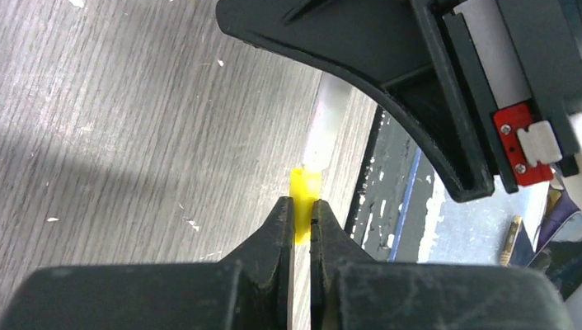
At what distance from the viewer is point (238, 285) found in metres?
0.037

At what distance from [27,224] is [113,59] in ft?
0.222

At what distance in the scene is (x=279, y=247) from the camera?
0.089 meters

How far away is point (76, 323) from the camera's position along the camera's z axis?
3.2 centimetres

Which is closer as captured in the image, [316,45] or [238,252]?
[238,252]

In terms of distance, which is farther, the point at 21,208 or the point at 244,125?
the point at 244,125

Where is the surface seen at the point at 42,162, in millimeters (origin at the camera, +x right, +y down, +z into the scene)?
(-89, -1, 130)

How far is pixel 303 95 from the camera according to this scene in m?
0.210

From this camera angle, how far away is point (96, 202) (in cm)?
14.3

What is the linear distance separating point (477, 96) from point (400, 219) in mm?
227

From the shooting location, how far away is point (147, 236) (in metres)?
0.159

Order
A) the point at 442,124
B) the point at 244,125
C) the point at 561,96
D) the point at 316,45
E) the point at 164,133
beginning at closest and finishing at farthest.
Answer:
the point at 561,96
the point at 442,124
the point at 316,45
the point at 164,133
the point at 244,125

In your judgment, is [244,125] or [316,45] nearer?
[316,45]

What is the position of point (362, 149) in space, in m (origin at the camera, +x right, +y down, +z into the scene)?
(0.051, -0.011, 0.253)

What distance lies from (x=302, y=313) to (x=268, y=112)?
11.0cm

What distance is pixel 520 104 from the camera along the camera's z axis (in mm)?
81

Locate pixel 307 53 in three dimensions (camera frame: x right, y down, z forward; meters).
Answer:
(0.006, -0.038, 0.122)

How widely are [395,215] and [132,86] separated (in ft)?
0.736

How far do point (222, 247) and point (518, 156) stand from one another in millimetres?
143

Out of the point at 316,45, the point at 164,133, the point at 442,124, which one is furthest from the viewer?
the point at 164,133

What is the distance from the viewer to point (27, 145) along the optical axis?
0.126 m

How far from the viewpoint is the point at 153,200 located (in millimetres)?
158

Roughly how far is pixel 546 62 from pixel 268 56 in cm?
13.9
